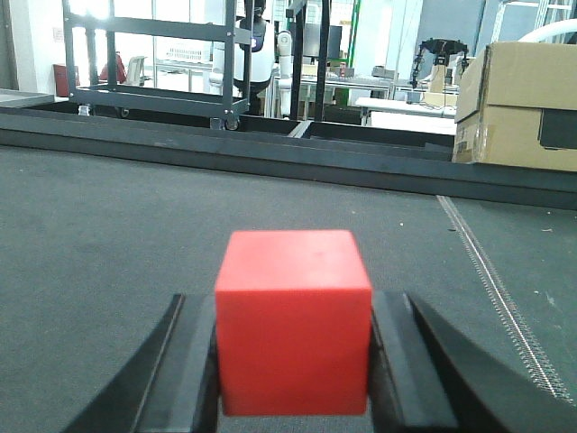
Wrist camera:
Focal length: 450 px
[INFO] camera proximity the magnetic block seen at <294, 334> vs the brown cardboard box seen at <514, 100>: magnetic block
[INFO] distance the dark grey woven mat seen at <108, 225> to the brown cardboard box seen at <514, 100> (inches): 31.0
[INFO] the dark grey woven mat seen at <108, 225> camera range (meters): 0.709
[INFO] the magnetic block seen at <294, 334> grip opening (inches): 1.3
